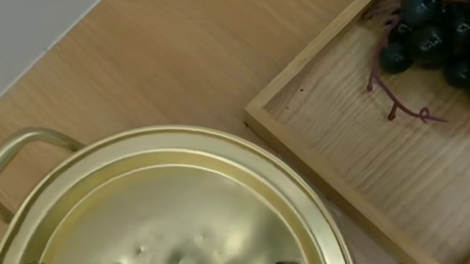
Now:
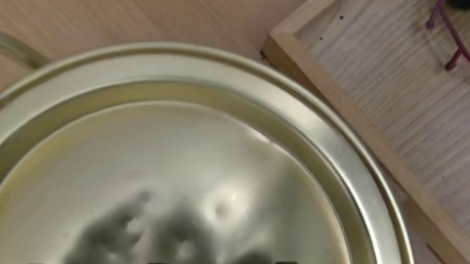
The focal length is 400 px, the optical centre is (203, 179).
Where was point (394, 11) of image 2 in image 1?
[343, 81]
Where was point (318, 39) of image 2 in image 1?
[286, 108]
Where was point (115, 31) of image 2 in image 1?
[132, 119]
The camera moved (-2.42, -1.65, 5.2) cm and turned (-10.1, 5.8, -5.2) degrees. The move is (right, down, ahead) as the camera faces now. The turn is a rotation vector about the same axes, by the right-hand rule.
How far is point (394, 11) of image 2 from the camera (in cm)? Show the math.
Same point in image 1: (343, 81)
Lens distortion: small
With the camera's turn undone = (343, 81) rotated by (10.1, -5.8, 5.2) degrees = (317, 19)
Shift in x = 317 - 394 = -77 px
Pixels from centre = 317 - 203 = 114 px
Depth = (focal length * move right - pixels from centre * move ahead) / shift = (400 * (-2.42) - 114 * 5.2) / (-77) = (-968 - 592.8) / (-77) = -1560.8 / (-77) = 20.3 cm
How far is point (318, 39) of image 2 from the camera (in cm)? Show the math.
Same point in image 1: (286, 108)
Lens distortion: small
With the camera's turn undone = (286, 108) rotated by (10.1, -5.8, 5.2) degrees = (257, 40)
Shift in x = 257 - 318 = -61 px
Pixels from centre = 257 - 203 = 54 px
Depth = (focal length * move right - pixels from centre * move ahead) / shift = (400 * (-2.42) - 54 * 5.2) / (-61) = (-968 - 280.8) / (-61) = -1248.8 / (-61) = 20.5 cm
